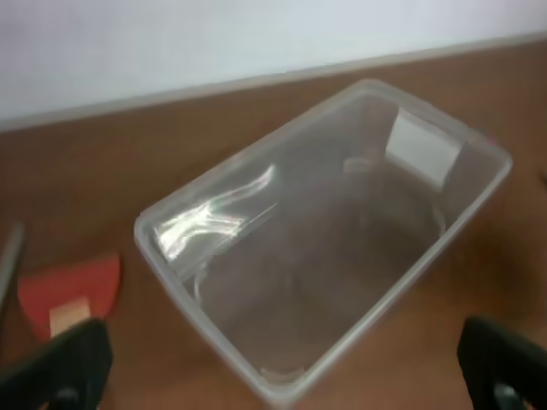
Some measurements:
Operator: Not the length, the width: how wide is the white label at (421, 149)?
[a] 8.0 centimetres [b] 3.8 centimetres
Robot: a
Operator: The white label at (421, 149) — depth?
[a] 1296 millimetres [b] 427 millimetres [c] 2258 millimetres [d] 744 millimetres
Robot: b
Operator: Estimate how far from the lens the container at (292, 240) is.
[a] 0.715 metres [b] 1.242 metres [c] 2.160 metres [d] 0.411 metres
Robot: d
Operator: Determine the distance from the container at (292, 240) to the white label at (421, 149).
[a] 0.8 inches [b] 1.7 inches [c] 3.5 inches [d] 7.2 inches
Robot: d
